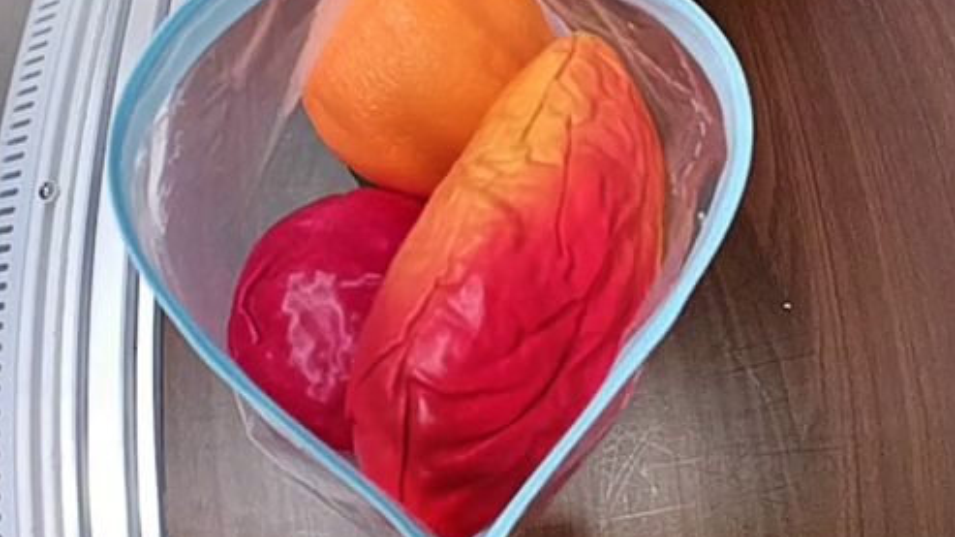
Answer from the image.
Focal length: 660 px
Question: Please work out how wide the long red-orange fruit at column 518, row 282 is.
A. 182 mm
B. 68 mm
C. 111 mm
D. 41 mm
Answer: D. 41 mm

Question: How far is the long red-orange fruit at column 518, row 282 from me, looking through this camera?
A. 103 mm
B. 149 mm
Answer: A. 103 mm

